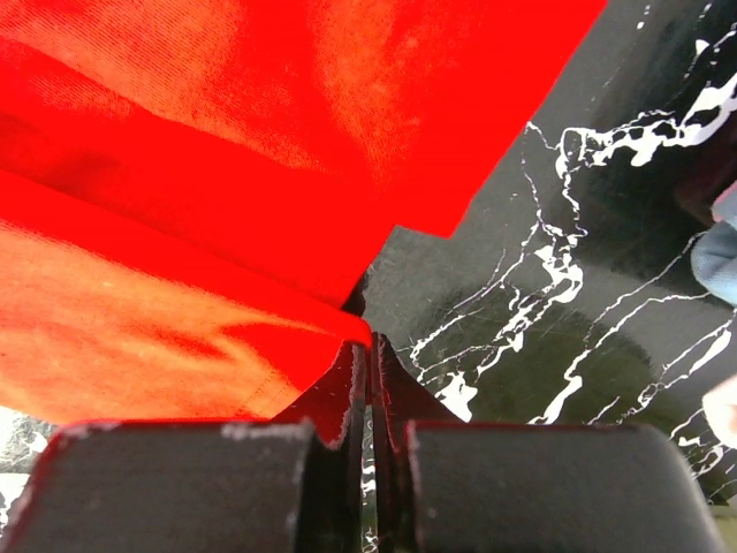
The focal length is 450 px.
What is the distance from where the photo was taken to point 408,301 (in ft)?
0.544

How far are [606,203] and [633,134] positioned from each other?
0.024m

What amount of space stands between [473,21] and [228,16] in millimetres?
59

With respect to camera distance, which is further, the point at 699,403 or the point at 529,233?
the point at 699,403

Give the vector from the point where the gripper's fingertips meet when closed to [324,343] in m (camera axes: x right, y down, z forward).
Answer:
(-0.014, 0.001, 0.000)

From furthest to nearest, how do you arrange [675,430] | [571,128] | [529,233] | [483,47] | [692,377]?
[675,430], [692,377], [529,233], [571,128], [483,47]

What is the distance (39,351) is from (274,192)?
9.3cm

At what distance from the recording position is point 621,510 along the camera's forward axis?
0.099ft

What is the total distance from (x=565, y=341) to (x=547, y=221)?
63mm

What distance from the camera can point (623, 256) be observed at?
0.171 metres

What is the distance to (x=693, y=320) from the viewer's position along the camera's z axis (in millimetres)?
199

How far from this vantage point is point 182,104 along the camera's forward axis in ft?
0.366

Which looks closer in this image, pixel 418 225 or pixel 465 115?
pixel 465 115

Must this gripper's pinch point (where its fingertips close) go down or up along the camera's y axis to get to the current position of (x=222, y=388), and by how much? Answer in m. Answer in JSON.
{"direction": "down", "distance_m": 0.019}

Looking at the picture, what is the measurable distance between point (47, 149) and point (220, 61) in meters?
0.053

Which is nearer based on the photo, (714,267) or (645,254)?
(714,267)

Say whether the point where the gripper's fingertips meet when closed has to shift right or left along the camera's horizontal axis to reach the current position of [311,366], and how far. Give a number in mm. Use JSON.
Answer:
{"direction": "left", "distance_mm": 19}

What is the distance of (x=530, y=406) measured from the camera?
0.704ft

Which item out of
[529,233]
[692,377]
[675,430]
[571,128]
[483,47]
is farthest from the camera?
[675,430]

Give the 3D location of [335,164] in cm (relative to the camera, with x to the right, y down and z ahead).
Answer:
(-1.0, -3.3, 12.7)

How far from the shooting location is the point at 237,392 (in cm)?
16.3

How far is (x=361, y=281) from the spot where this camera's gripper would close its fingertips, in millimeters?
21

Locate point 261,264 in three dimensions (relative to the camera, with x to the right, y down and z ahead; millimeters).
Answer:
(-35, -5, 144)

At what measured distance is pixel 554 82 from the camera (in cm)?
12.6

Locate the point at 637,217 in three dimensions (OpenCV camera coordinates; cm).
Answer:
(9.5, -2.3, 16.1)

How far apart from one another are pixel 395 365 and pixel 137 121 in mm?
92

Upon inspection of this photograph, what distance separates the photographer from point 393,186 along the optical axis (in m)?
0.133
